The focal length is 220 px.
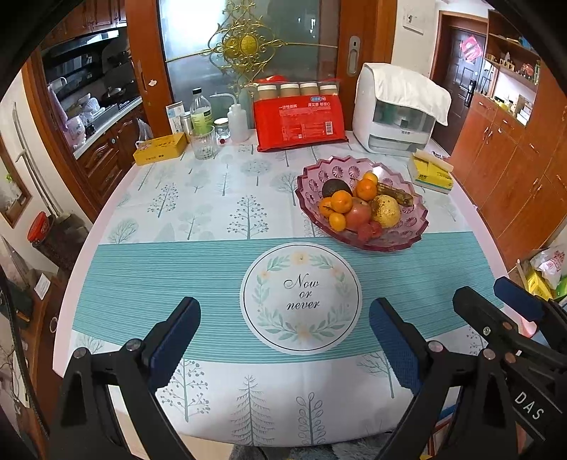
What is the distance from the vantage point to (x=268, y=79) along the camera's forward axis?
52.1cm

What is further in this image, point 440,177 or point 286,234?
point 440,177

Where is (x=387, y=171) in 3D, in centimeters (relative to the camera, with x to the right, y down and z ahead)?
(25.4, -16.5, 46.4)

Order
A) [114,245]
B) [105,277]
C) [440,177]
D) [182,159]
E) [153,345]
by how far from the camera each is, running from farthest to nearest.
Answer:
1. [182,159]
2. [440,177]
3. [114,245]
4. [105,277]
5. [153,345]

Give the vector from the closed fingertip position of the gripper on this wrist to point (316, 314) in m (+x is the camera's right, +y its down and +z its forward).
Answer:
(0.055, 0.085, 0.202)

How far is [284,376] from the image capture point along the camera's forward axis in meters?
0.273

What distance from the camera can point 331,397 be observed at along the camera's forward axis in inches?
9.86

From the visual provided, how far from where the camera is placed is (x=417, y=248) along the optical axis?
0.406 meters

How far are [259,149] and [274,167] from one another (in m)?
0.100

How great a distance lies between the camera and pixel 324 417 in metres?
0.231

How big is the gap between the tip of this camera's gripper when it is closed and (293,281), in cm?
24.2

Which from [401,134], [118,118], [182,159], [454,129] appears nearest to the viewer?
[401,134]

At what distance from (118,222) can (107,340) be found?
31.3cm

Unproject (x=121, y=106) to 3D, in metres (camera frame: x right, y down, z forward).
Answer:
(-1.430, -1.193, 1.263)

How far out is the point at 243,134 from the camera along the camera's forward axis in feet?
2.146

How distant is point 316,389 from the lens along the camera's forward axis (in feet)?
0.851

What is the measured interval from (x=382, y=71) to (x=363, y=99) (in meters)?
0.124

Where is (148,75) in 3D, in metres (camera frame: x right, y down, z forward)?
(-0.483, -0.595, 0.504)

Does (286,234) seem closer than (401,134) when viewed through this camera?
Yes

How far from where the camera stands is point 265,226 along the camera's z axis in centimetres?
44.3

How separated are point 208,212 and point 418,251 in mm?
471

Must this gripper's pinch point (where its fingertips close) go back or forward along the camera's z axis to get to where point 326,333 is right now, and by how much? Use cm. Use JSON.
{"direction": "forward", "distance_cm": 18.2}

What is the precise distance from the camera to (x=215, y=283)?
0.365 meters

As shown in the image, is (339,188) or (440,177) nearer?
(339,188)

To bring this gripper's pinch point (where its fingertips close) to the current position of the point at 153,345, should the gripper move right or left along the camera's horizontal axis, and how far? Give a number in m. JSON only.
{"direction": "left", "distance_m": 0.052}

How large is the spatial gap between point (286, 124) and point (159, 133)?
0.552 meters

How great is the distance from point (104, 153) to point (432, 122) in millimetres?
1885
